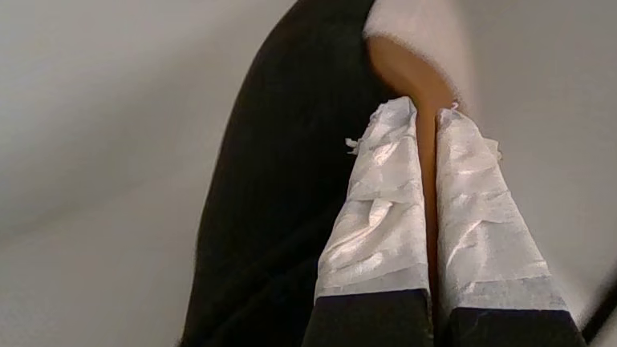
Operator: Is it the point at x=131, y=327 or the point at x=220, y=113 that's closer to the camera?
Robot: The point at x=131, y=327
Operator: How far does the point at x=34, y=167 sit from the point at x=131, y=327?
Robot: Approximately 7.4 inches
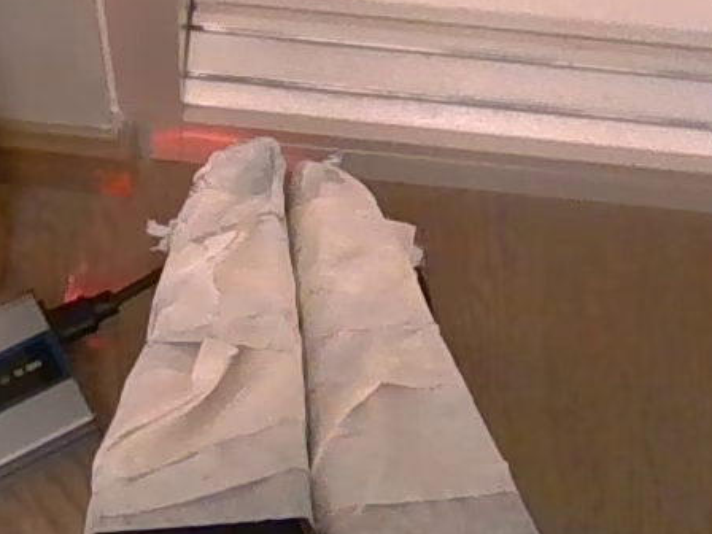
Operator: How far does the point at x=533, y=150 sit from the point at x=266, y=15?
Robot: Approximately 8.9 inches
